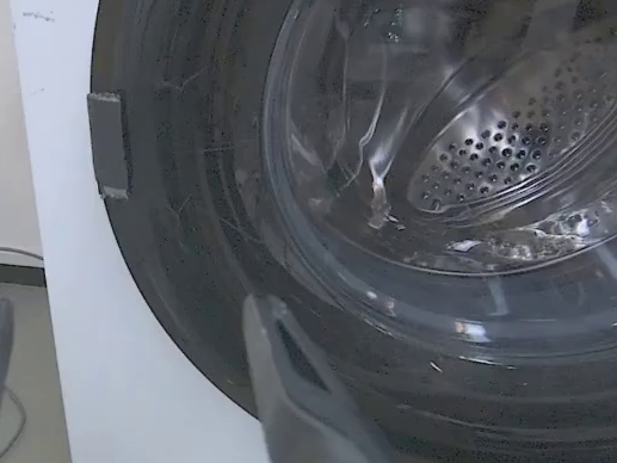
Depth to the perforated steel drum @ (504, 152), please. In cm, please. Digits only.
41.2

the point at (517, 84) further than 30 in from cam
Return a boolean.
false

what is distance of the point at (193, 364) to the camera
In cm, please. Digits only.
39.6

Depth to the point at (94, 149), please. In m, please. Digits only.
0.326

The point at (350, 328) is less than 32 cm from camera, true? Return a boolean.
false

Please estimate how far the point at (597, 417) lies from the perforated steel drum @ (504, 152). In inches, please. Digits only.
6.8

